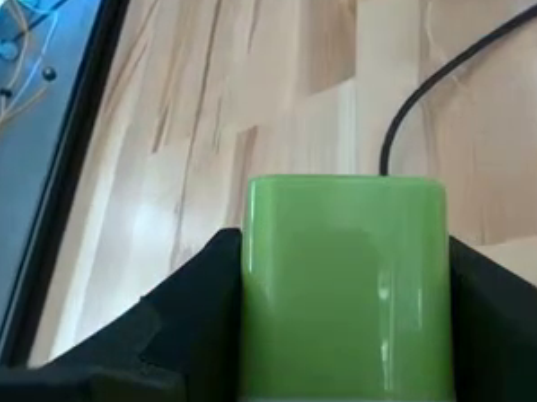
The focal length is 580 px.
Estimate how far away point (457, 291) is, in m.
0.084
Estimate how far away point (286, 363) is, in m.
0.080
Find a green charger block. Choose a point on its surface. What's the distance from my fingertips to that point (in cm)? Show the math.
Where the fingertips would meet: at (335, 260), depth ≈ 11.0 cm
Green charger block: at (345, 320), depth ≈ 8.1 cm
Forward = object depth - fingertip depth = 8.1 - 11.0 = -2.9 cm
Right of the fingertips ≈ -0.1 cm
Down from the fingertips ≈ 0.4 cm
Distance = sqrt(forward^2 + right^2 + down^2) = sqrt((-2.9)^2 + (-0.1)^2 + 0.4^2) = 2.9 cm
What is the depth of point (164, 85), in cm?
47.9
